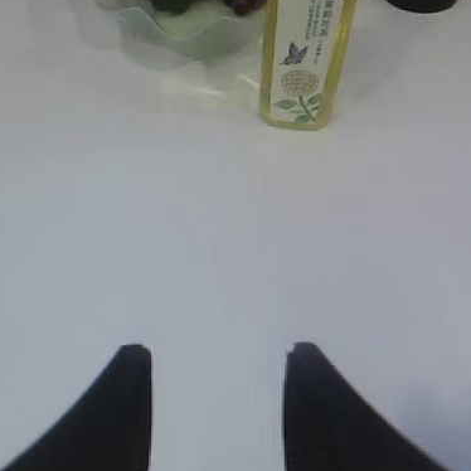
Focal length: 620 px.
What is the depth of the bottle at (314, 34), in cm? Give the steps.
Actual size ≈ 5.8 cm
Endpoints: (266, 30), (347, 37)
Size in the image = √((347 - 266)² + (37 - 30)²) = 81 px
Distance from the camera = focal length · actual size / size in the image = 620 · 5.8 / 81 = 44.4 cm
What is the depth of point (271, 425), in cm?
35.6
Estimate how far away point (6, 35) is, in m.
0.586
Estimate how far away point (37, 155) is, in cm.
48.9
